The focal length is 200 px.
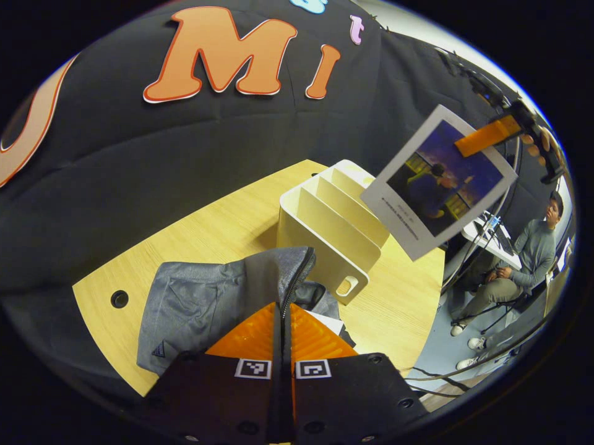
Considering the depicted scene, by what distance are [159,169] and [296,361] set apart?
47.8 cm

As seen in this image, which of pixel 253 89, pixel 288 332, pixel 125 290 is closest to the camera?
pixel 288 332

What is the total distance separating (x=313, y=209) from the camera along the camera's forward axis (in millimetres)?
441

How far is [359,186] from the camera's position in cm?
54.7

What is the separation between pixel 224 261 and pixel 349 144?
3.743 feet

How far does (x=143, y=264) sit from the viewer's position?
395 mm

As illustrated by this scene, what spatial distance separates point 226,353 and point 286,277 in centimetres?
8.9

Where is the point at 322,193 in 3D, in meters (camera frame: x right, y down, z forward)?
(0.070, -0.088, 0.527)

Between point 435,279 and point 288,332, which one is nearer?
point 288,332

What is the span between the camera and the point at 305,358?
2.84 inches

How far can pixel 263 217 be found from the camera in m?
0.608

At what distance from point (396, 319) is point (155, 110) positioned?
74.6 centimetres

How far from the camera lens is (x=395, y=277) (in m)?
0.498

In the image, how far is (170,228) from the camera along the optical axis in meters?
0.504

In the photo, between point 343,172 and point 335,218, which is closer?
point 335,218

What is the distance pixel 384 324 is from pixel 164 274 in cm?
53.2

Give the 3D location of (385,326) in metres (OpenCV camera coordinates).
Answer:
(0.216, 0.277, 0.376)

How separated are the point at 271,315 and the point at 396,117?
1.374m

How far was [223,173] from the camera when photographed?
0.559 metres

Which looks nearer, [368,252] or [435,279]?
[368,252]

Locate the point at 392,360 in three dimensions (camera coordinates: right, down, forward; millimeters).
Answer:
(229, 349, 305)

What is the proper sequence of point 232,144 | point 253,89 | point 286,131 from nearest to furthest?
point 253,89
point 232,144
point 286,131

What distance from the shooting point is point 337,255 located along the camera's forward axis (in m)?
0.346
